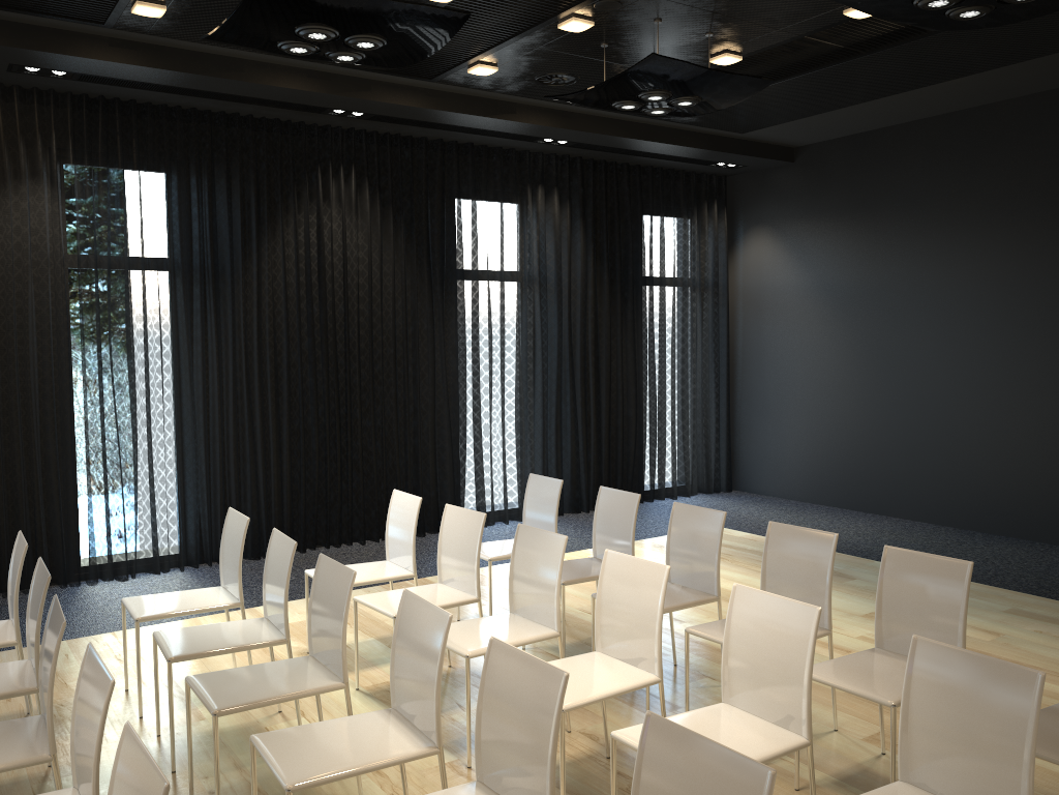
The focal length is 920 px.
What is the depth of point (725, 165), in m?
9.57
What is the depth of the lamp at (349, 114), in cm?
722.4
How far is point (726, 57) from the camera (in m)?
6.33
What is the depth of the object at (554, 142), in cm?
835.3
